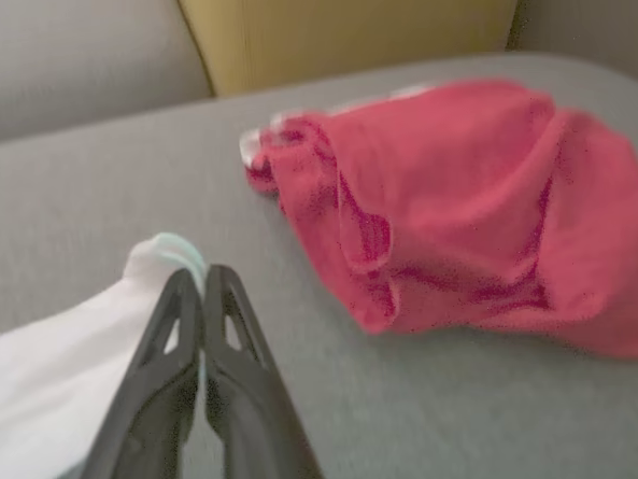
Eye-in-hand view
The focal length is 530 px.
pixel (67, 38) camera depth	54.9 cm
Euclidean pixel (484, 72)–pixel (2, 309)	38.9 cm
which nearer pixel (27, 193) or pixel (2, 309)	pixel (2, 309)
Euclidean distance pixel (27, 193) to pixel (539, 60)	41.2 cm
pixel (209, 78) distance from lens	61.3 cm
